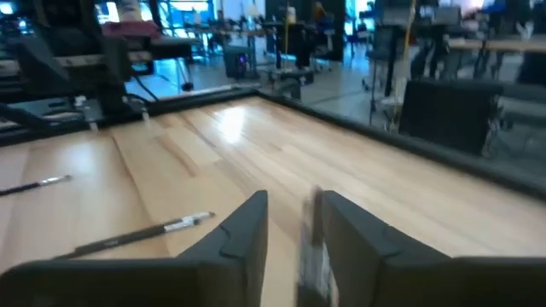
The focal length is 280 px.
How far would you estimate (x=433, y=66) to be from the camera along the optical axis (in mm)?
2780

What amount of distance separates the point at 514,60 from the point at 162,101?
345.3cm

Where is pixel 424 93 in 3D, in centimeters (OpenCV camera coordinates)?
(121.8, -48.9, 218.2)

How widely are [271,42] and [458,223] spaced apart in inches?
191.22

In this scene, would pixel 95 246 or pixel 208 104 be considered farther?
pixel 208 104

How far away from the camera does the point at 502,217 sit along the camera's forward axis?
302 millimetres

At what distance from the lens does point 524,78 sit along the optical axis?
8.931ft

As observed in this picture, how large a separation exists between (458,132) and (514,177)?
2.078m

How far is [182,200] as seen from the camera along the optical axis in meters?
0.348

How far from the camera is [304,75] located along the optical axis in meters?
4.275

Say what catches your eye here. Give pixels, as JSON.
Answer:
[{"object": "blurred brush", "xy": [312, 247]}]

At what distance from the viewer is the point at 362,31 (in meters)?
4.817

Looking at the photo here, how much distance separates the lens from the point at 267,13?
181.60 inches

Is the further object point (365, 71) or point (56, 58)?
point (365, 71)

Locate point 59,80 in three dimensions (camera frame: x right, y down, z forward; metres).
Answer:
(-0.218, -0.077, 0.284)

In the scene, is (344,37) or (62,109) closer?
(62,109)

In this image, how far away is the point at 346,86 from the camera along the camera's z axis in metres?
4.291

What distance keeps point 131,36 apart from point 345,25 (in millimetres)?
5217
